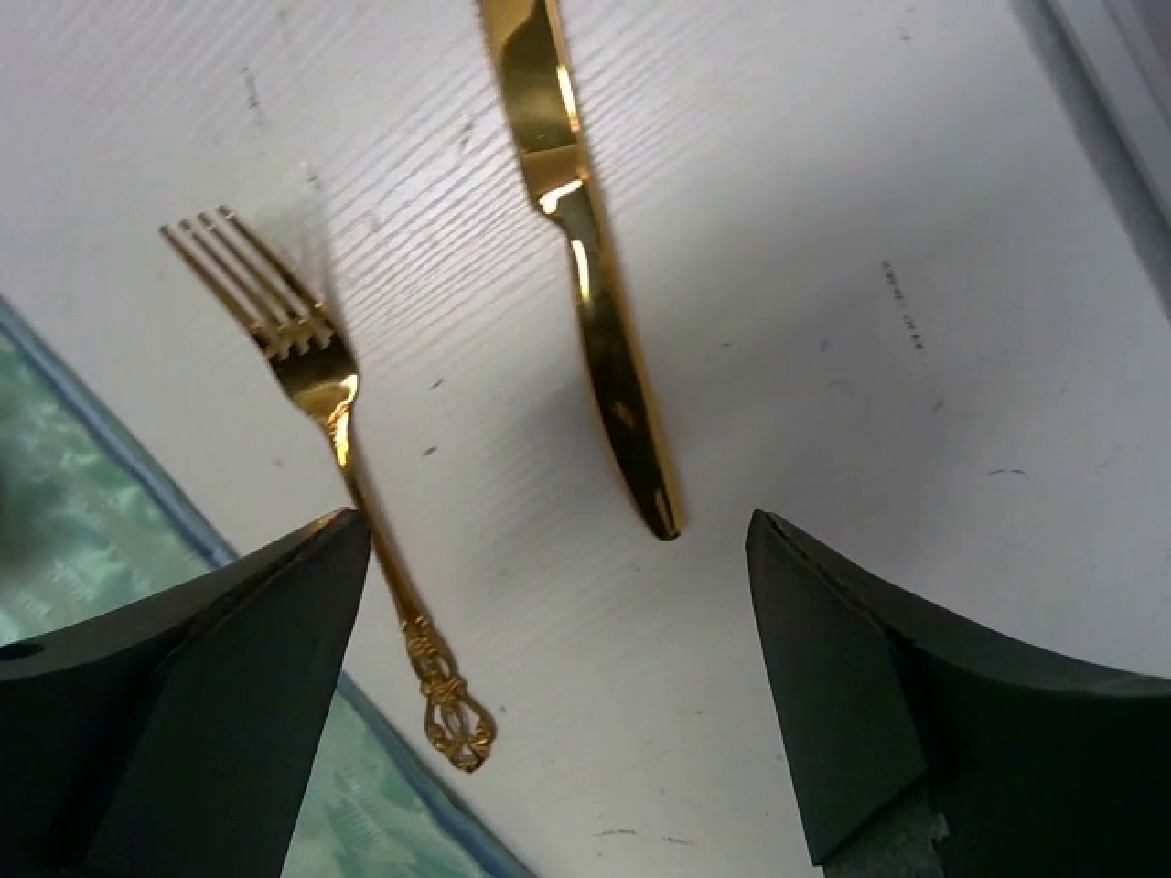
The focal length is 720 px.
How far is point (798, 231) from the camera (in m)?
0.190
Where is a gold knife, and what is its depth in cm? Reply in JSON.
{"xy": [526, 37], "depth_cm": 18.0}
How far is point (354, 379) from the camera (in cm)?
21.6
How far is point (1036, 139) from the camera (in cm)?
17.7
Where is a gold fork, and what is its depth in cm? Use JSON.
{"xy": [290, 324], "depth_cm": 21.2}
